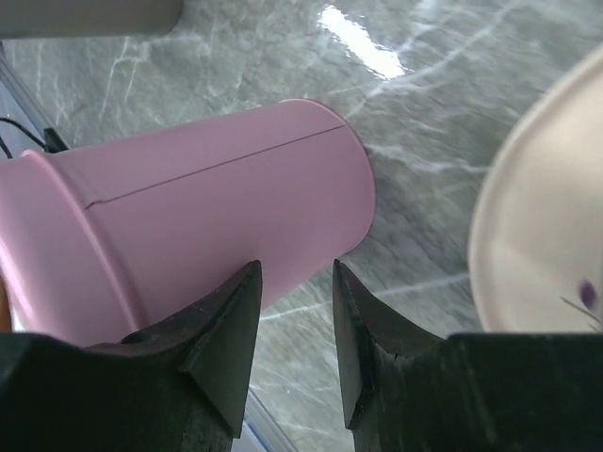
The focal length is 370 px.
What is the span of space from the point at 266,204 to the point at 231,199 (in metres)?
0.016

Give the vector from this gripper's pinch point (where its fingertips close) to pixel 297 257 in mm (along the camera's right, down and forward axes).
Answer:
(0, -3, 18)

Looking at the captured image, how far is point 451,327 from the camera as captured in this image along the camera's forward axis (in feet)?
0.691

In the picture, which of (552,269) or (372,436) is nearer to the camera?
(372,436)

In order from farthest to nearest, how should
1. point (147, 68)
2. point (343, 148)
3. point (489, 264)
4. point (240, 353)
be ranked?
1. point (147, 68)
2. point (343, 148)
3. point (489, 264)
4. point (240, 353)

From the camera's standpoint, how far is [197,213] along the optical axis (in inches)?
5.23

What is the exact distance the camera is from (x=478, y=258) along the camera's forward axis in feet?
0.554

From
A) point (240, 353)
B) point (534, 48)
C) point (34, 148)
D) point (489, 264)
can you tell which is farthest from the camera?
point (34, 148)

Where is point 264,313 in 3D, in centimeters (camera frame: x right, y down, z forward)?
(-4.1, 8.3, 34.5)

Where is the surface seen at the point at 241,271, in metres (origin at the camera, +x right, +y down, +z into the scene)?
(-0.024, 0.017, 0.131)

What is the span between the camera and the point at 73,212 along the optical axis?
11.2cm

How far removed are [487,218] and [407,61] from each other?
8.1 centimetres

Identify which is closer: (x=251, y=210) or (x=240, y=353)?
(x=240, y=353)

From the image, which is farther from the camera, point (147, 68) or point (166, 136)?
point (147, 68)

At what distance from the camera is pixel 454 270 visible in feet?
0.642

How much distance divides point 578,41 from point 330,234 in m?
0.121

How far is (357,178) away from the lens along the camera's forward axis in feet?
0.644

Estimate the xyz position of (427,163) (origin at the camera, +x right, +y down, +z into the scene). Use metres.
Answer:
(0.059, -0.030, 0.184)

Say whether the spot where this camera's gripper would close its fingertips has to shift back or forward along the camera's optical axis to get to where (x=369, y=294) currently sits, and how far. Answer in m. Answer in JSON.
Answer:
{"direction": "back", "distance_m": 0.041}

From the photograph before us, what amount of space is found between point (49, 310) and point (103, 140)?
0.415m

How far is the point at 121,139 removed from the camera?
0.145 metres

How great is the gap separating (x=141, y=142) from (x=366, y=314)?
10.9cm

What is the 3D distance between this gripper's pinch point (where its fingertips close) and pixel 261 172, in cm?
4.3

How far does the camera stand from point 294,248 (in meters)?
0.165

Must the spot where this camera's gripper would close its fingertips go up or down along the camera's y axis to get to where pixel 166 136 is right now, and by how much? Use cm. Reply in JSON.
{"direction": "up", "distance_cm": 5.4}

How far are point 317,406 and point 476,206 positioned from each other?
25.7 centimetres

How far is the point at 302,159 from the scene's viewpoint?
0.172 metres
